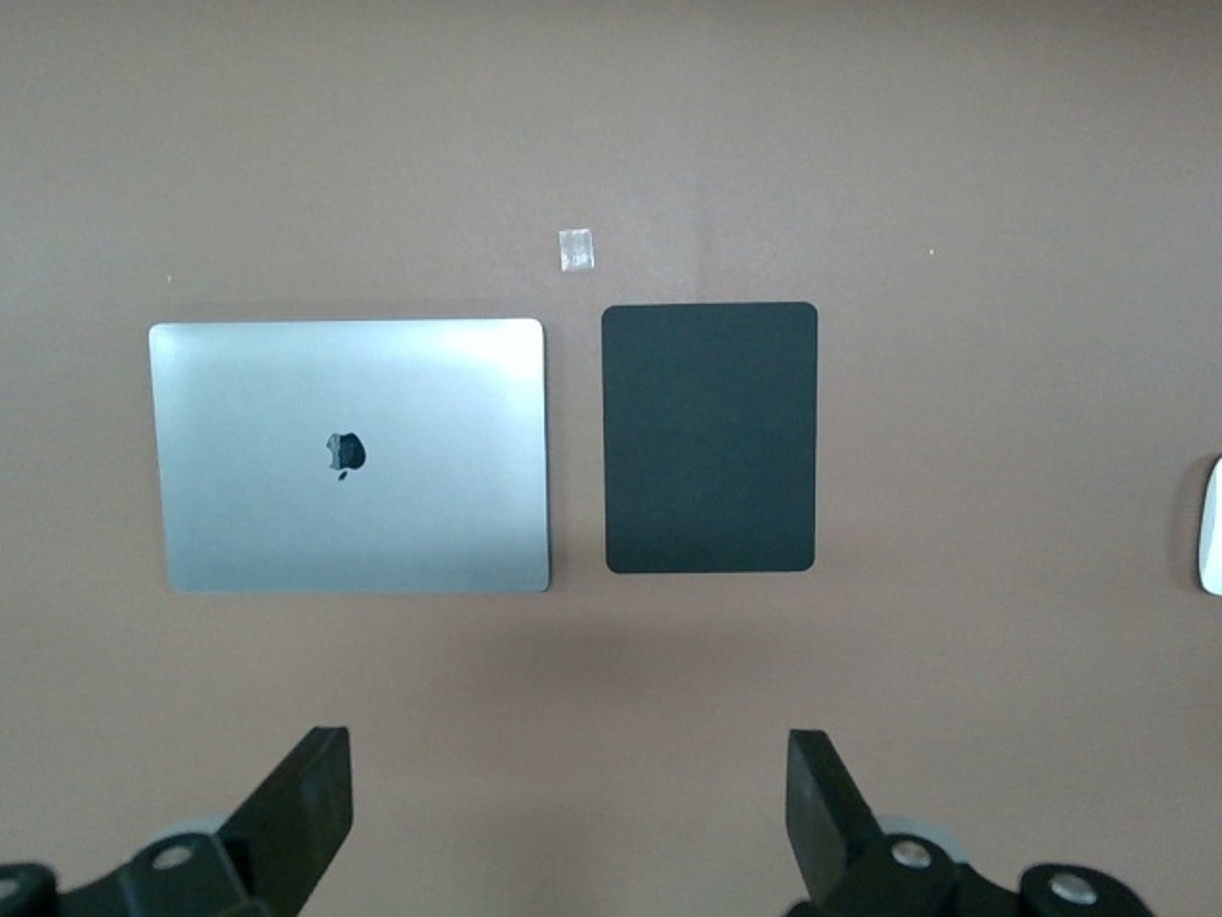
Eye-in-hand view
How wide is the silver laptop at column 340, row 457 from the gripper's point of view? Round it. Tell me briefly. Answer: 0.21 metres
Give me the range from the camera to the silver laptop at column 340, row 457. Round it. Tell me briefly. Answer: 0.57 metres.
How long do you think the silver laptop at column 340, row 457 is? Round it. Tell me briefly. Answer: Roughly 0.30 metres at its longest.
